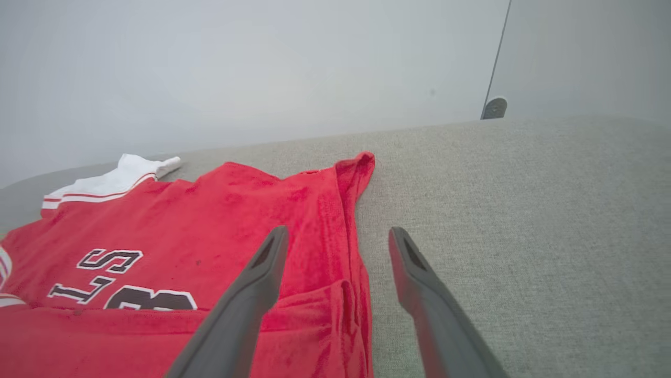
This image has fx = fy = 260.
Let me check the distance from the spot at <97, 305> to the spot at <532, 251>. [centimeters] 34.1 cm
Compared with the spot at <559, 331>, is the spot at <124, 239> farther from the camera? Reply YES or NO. YES
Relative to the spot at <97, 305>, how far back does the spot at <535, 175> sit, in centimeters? 3.9 cm
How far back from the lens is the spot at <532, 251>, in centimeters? 18.8 cm
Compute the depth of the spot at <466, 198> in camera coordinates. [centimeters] 23.1 cm
